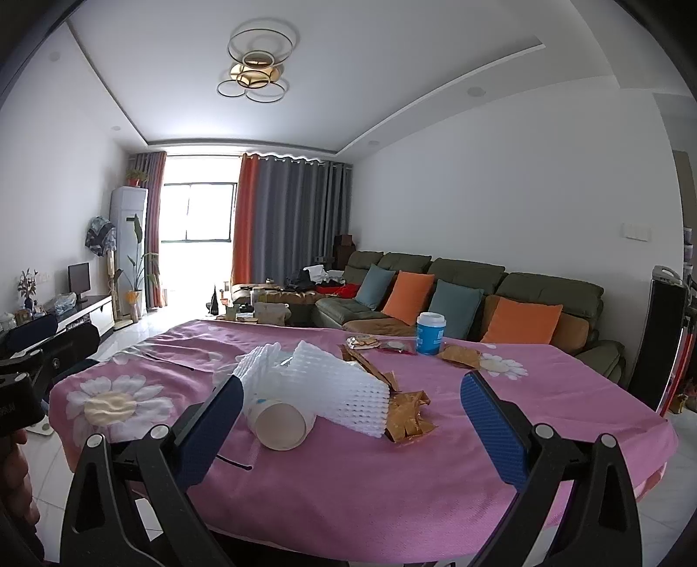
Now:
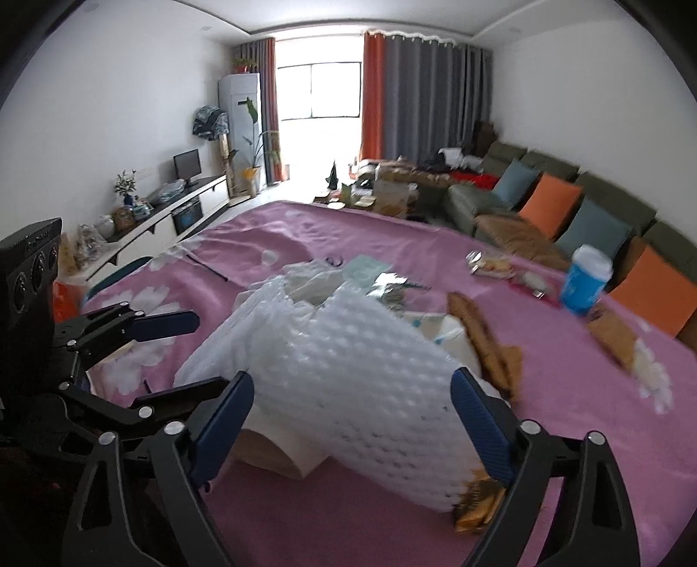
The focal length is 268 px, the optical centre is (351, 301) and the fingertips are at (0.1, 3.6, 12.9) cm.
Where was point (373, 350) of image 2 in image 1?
[322, 365]
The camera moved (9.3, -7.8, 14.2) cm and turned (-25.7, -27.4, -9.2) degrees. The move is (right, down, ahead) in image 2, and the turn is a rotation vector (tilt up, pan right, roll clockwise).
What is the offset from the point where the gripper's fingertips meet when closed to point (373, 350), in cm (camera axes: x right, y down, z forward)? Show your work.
Same point in image 1: (322, 365)
Lens distortion: small
With the camera's turn undone = (322, 365) rotated by (25.7, 27.4, 9.2) degrees = (456, 246)
Parallax in y = 246 − 350 = -104 px
Pixels from centre = 246 − 301 = -55 px
Depth = (focal length × move down − pixels from centre × move ahead) ÷ parallax = (268 × (-7.8) − (-55) × 14.2) ÷ (-104) = (-2090.4 − (-781)) ÷ (-104) = -1309.4 ÷ (-104) = 12.6 cm
Right of the camera = (x − centre x) × depth ÷ focal length = (373 − 351) × 12.6 ÷ 268 = 1.0 cm
Down from the camera = (y − centre y) × depth ÷ focal length = (350 − 301) × 12.6 ÷ 268 = 2.3 cm
Offset = (right, down, depth) − fingertips = (1.0, 2.3, 12.6) − (0.1, 3.6, 12.9) = (0.9, -1.3, -0.3) cm
If I closed now, would that point be between the fingertips? maybe
